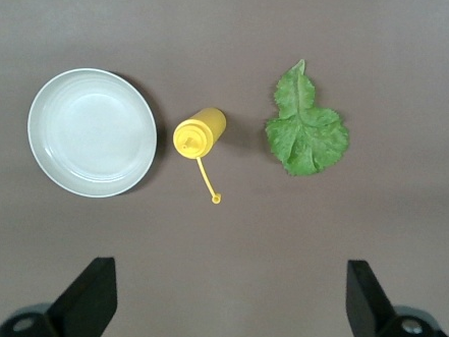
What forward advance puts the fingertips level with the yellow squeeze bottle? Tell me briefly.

The yellow squeeze bottle: 29.0 centimetres.

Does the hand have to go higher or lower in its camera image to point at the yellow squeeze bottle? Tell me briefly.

Up in the wrist-cam view.

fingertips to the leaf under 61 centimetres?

yes

